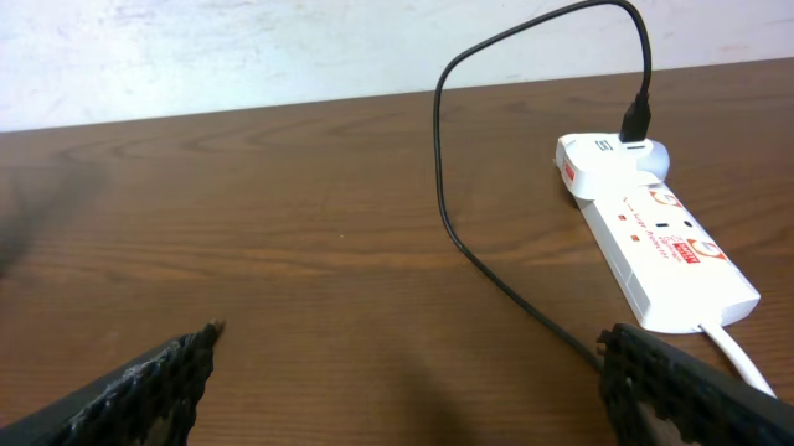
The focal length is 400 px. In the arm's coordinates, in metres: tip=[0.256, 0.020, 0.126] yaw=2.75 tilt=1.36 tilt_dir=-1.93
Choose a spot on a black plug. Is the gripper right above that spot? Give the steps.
Black plug: at (638, 113)
Going straight down, the gripper lands: below the image
Offset right in the image ≈ 0.168 m
Offset up in the image ≈ 0.221 m
Image right, in the arm's axes = (cos(yaw), sin(yaw)) = (cos(2.75), sin(2.75)) = (-0.924, 0.382)
Image up, in the arm's axes = (-sin(yaw), cos(yaw)) = (-0.382, -0.924)
Move = offset right · image right + offset up · image up = 0.168 · (-0.924, 0.382) + 0.221 · (-0.382, -0.924) = (-0.240, -0.140) m
Target = tip + move = (0.256, 0.020) + (-0.240, -0.140) = (0.016, -0.120) m
Distance to move = √((-0.240)² + (-0.140)²) = 0.278 m
Lined up (within 0.02 m)? 0.278 ≥ 0.02, so no
